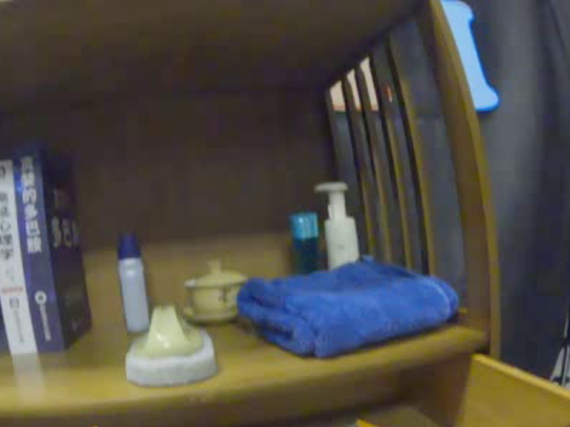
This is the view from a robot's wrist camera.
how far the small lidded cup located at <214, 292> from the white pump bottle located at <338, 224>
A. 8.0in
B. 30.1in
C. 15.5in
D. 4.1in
A
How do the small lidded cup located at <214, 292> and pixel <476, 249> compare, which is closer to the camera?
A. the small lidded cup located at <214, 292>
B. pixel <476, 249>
B
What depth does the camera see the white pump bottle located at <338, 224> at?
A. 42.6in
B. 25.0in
B
